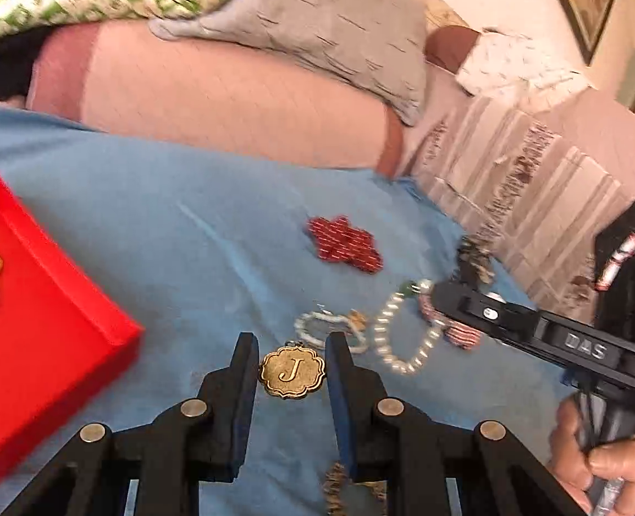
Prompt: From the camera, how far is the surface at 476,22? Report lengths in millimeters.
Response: ~936 millimeters

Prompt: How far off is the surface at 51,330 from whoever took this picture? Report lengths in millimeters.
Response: ~167 millimeters

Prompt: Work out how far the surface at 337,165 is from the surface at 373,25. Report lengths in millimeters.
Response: ~346 millimeters

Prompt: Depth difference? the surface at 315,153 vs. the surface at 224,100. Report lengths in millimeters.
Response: ~154 millimeters

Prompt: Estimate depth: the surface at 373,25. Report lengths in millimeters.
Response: ~626 millimeters

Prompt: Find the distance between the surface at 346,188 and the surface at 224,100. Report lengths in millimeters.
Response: ~273 millimeters

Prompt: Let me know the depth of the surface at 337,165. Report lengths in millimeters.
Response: ~710 millimeters

